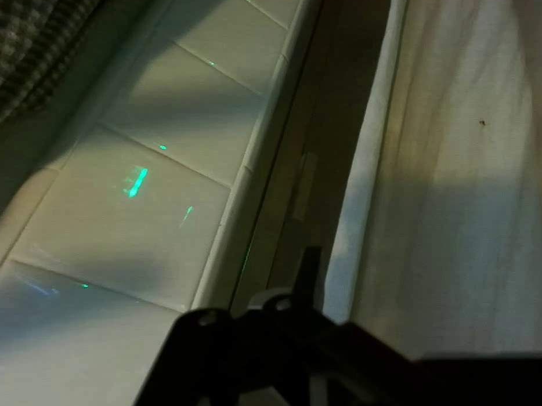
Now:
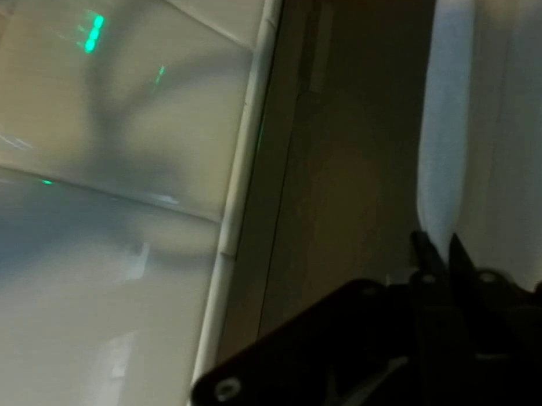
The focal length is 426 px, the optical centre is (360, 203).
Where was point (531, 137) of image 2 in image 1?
[450, 245]
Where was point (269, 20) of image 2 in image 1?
[245, 165]
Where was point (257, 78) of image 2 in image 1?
[232, 207]
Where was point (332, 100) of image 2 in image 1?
[312, 225]
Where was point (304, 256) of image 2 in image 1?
hidden
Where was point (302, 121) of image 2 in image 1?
[285, 242]
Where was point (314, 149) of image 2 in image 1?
[294, 266]
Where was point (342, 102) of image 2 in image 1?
[321, 226]
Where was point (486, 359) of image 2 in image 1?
on the gripper
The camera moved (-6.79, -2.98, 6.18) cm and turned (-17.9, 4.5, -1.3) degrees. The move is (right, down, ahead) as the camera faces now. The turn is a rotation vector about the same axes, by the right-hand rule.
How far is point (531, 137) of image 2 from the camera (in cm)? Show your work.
In image 1: (450, 245)
Lens distortion: small
Corrected for the turn = (450, 245) rotated by (17.9, -4.5, 1.3) degrees = (417, 112)
Disparity in x = 417 - 531 = -114 px
Pixels from centre = 417 - 360 = 57 px
Depth = (focal length * move right - pixels from centre * move ahead) / disparity = (426 * (-6.79) - 57 * 6.18) / (-114) = (-2892.54 - 352.26) / (-114) = -3244.8 / (-114) = 28.5 cm
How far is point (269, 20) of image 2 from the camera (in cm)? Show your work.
In image 1: (245, 165)
Lens distortion: small
Corrected for the turn = (245, 165) rotated by (17.9, -4.5, 1.3) degrees = (199, 16)
Disparity in x = 199 - 269 = -70 px
Pixels from centre = 199 - 360 = -161 px
Depth = (focal length * move right - pixels from centre * move ahead) / disparity = (426 * (-6.79) - (-161) * 6.18) / (-70) = (-2892.54 - (-994.98)) / (-70) = -1897.56 / (-70) = 27.1 cm
